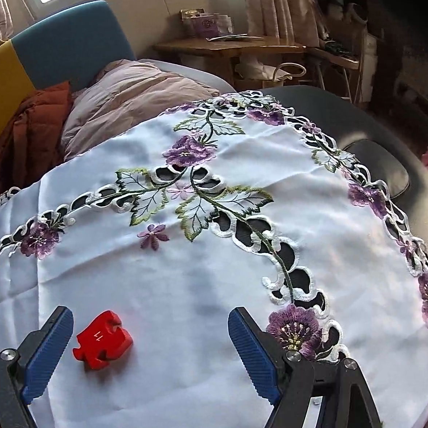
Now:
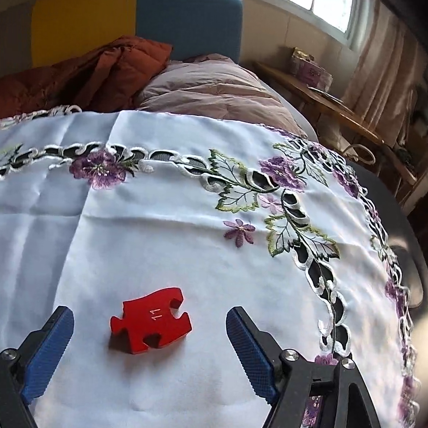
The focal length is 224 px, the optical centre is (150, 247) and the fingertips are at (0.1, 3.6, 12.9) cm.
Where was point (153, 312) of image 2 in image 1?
[96, 335]
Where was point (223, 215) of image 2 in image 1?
[137, 228]
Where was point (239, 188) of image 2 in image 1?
[147, 195]
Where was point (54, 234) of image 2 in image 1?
[28, 306]
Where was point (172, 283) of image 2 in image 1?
[106, 308]
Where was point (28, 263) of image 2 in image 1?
[20, 334]
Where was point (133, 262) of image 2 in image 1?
[80, 304]
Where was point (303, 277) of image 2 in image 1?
[230, 244]
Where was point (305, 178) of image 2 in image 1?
[215, 140]
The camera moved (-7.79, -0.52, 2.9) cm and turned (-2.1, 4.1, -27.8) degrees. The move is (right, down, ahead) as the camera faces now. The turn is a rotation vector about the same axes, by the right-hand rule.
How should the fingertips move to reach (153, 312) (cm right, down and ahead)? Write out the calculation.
Same point in image 1: (96, 335)
Lens distortion: too large to triangulate
Depth ≈ 12.5 cm
Right of the camera ≈ 0.2 cm
Down from the camera ≈ 3.8 cm
Offset = (right, down, depth) - fingertips = (0.2, 3.8, 12.5) - (0.1, 3.6, 12.9) = (0.1, 0.2, -0.4) cm
Is that point where the fingertips would close? yes
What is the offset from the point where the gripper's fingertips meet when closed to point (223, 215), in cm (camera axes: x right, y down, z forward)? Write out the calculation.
Same point in image 1: (137, 228)
Lens distortion: small
With the camera's turn undone = (137, 228) rotated by (2.1, -4.1, 27.8) degrees = (134, 212)
Parallax in x = 134 - 223 = -89 px
Pixels from centre = 134 - 150 = -16 px
Depth = (focal length * move right - pixels from centre * move ahead) / parallax = (224 * (-7.79) - (-16) * 2.9) / (-89) = (-1744.96 - (-46.4)) / (-89) = -1698.56 / (-89) = 19.1 cm
Right of the camera ≈ 6.5 cm
Down from the camera ≈ -2.8 cm
Offset = (right, down, depth) - fingertips = (6.5, -2.8, 19.1) - (0.1, 3.6, 12.9) = (6.4, -6.4, 6.2) cm
Is that point where the fingertips would close? no
